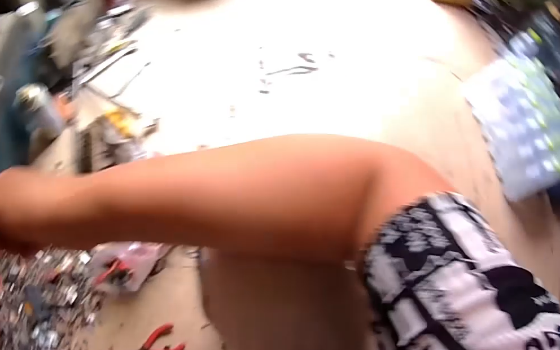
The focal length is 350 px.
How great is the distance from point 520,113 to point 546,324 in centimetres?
94.3

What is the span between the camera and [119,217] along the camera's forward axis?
0.198 m

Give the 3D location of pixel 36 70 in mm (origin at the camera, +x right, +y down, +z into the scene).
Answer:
(-545, -249, 623)

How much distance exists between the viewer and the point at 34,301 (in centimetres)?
55.2

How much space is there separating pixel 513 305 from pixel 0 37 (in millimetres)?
763

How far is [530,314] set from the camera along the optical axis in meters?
0.118

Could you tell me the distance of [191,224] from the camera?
20.7cm

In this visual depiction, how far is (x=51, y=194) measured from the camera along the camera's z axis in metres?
0.188

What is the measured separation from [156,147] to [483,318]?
72.1cm

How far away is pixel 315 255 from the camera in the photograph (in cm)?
22.2

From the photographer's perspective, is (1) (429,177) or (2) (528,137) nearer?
(1) (429,177)

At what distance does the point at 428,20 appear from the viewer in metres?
1.112

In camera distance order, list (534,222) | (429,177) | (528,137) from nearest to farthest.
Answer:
(429,177), (528,137), (534,222)

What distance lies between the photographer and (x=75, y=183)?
195mm

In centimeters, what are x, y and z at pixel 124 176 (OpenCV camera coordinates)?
(-9.6, 0.0, 20.0)

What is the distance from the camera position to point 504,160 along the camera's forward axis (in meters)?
0.906

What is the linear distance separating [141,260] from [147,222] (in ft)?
1.282

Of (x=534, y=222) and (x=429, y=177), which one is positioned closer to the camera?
(x=429, y=177)

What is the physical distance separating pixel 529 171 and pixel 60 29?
1276 millimetres

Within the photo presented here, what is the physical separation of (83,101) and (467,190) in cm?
105.8

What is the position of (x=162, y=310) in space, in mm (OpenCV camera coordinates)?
(-237, 273, 637)

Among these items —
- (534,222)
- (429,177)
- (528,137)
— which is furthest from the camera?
(534,222)
